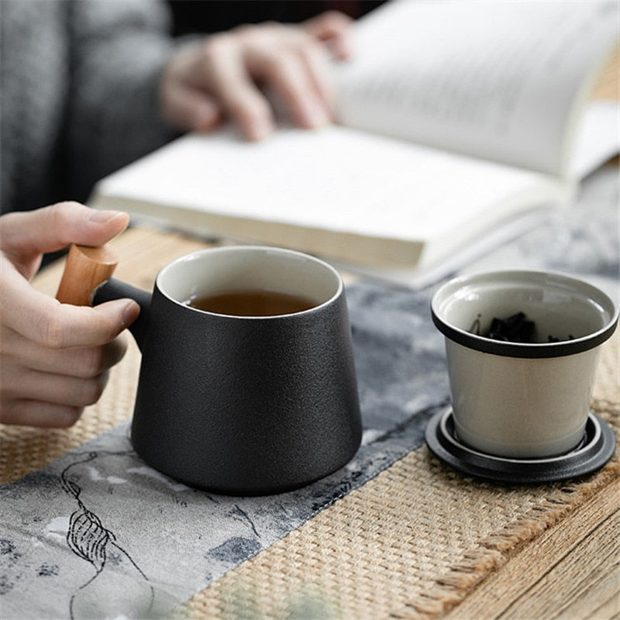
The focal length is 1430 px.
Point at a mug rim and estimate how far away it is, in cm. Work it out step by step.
Position in the image: (249, 249)
Edge pixels: (156, 275), (342, 281)
Size in pixels = sqrt((342 - 156)**2 + (281 - 275)**2) = 186 px
True size ~ 8.3 cm
Depth = focal length * true size / size in pixels = 1430 * 8.3 / 186 = 63.8 cm
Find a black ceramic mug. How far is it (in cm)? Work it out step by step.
Position in the image: (244, 373)
Edge pixels: (198, 253), (286, 490)
Size in pixels = sqrt((286 - 198)**2 + (490 - 253)**2) = 253 px
True size ~ 10.6 cm
Depth = focal length * true size / size in pixels = 1430 * 10.6 / 253 = 59.9 cm
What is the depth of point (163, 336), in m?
0.605
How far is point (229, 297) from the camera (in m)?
0.652
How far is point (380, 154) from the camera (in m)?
0.950
